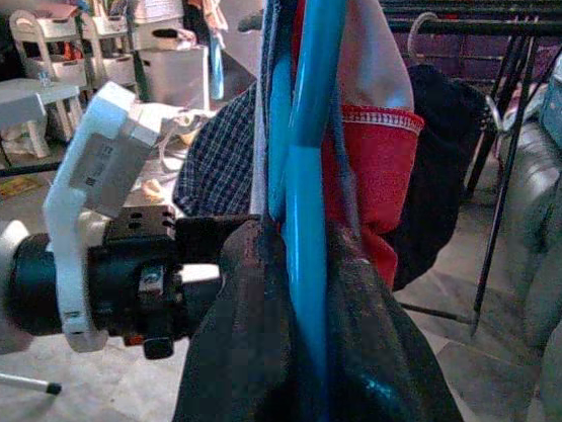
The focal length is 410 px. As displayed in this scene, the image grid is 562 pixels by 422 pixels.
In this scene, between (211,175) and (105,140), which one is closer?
(105,140)

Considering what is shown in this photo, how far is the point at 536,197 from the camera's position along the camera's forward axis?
907mm

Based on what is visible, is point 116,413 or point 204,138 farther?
point 116,413

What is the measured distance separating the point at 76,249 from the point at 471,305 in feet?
3.381

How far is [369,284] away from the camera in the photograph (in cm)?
6.7

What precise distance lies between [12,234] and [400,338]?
0.189 metres

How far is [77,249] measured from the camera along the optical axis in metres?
0.168

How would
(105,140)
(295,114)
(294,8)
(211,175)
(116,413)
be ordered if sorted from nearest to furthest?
(295,114)
(294,8)
(105,140)
(211,175)
(116,413)

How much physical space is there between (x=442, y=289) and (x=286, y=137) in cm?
107.1

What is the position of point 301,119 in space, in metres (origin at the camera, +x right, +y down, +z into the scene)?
(0.003, -0.016, 0.073)

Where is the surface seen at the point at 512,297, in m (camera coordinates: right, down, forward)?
(0.579, 0.216, 1.038)

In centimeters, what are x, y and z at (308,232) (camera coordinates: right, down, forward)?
(0.4, 0.4, 6.9)

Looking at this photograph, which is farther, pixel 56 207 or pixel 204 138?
pixel 204 138

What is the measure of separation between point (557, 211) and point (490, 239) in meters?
0.142

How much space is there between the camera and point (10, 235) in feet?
0.597

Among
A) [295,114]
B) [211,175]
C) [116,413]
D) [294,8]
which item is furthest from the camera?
[116,413]

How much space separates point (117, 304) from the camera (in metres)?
0.178

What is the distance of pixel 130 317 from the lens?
0.181 metres

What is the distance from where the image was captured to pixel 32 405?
0.860 metres

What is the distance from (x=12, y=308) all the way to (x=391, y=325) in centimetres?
18.1

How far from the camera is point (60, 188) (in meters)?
0.156

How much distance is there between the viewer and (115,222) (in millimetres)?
191

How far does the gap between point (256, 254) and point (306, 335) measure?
0.056ft
